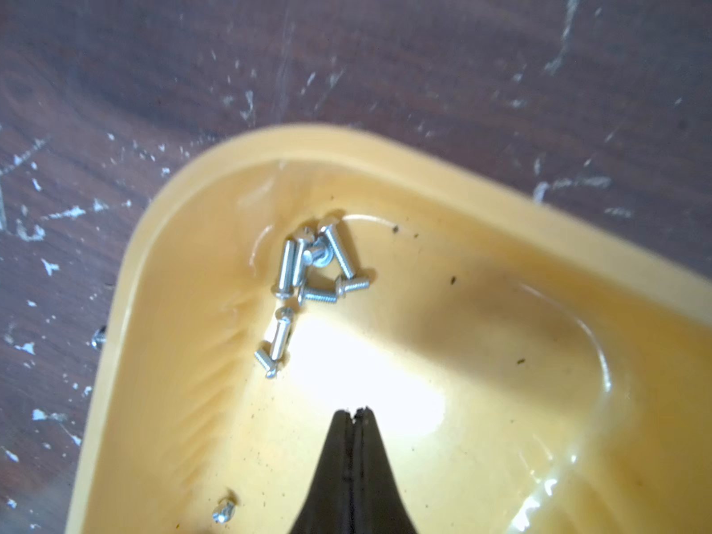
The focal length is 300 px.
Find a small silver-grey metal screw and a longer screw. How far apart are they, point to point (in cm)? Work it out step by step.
Small silver-grey metal screw: at (330, 223), depth ≈ 12.2 cm
Longer screw: at (282, 314), depth ≈ 13.3 cm
Offset across the image ≈ 4.2 cm
Depth offset = 13.3 - 12.2 = 1.1 cm
Total distance = sqrt(offset across the image^2 + depth offset^2) = sqrt(4.2^2 + 1.1^2) = 4.3 cm
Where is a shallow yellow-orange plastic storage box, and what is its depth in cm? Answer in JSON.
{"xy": [561, 375], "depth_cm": 11.4}
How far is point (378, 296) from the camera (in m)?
0.124
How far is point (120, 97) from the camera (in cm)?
13.7
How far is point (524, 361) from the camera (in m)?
0.116
